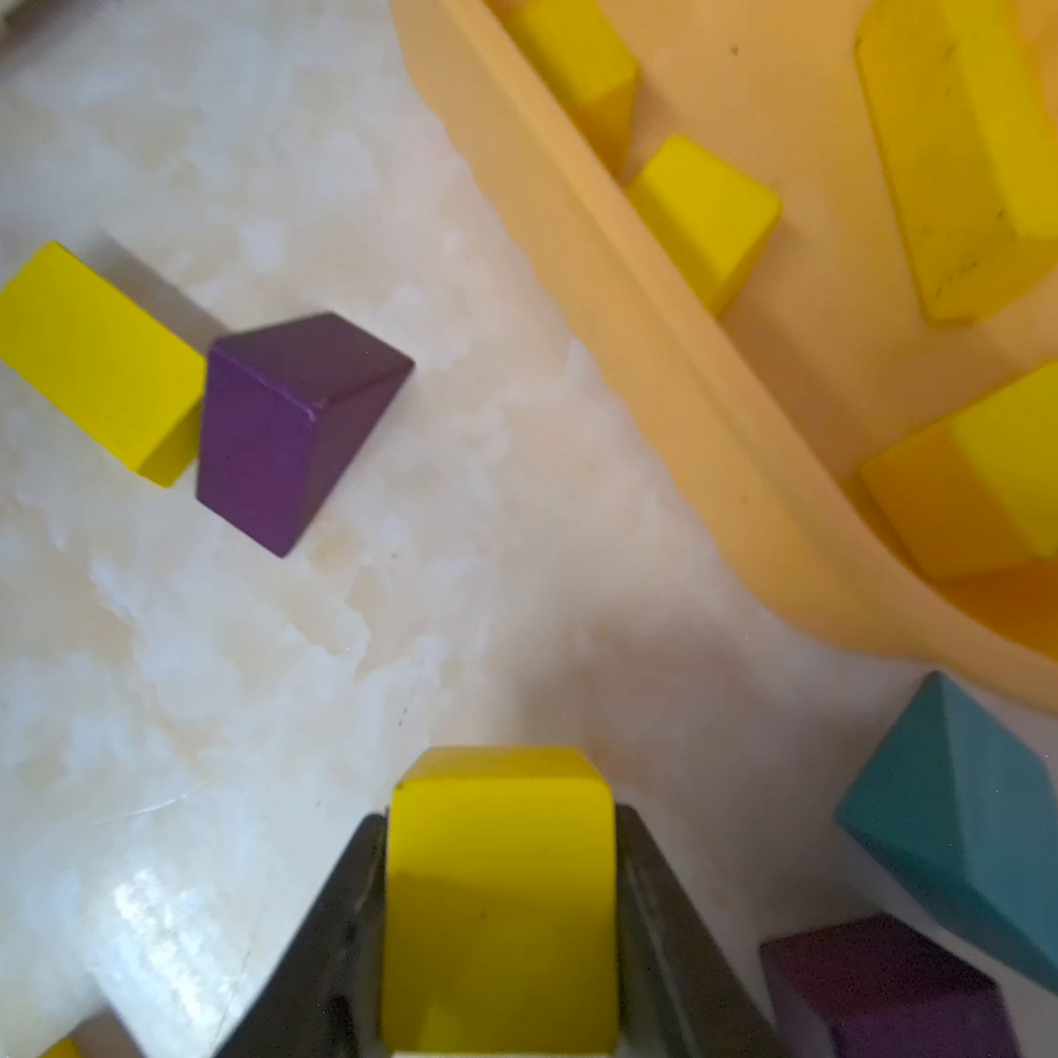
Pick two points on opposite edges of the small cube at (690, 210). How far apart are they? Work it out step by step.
True size ≈ 3.1 cm
Edge pixels: (642, 171), (755, 262)
Size in pixels = √((755 - 642)² + (262 - 171)²) = 145 px
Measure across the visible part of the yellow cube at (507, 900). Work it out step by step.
True size ≈ 3.0 cm
Edge pixels: (385, 900), (614, 900)
Size in pixels = 614 - 385 = 229 px
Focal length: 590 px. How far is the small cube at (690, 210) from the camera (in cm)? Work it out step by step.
Depth = focal length · true size / size in pixels = 590 · 3.1 / 145 = 12.6 cm
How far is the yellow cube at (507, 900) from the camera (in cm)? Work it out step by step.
Depth = focal length · true size / size in pixels = 590 · 3.0 / 229 = 7.7 cm
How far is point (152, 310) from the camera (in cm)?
16.2
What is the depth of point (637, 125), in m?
0.171
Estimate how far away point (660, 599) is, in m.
0.142
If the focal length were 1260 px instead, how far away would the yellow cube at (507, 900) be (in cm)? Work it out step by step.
Depth = focal length · true size / size in pixels = 1260 · 3.0 / 229 = 16.5 cm
